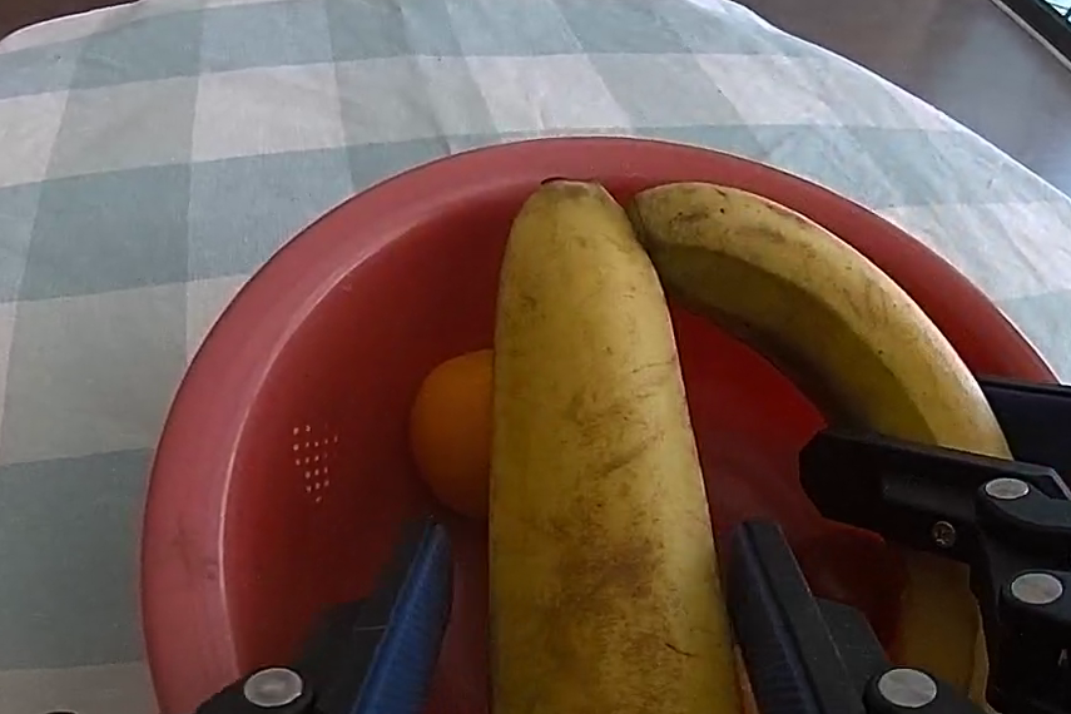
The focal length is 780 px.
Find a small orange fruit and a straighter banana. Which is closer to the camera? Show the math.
Small orange fruit: at (455, 450), depth ≈ 15.6 cm
Straighter banana: at (599, 606), depth ≈ 9.9 cm
Comparison: 9.9 < 15.6
Answer: straighter banana
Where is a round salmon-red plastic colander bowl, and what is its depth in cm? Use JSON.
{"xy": [213, 540], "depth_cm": 10.3}
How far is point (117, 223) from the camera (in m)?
0.205
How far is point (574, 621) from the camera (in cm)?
9.8
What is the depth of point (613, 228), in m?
0.151
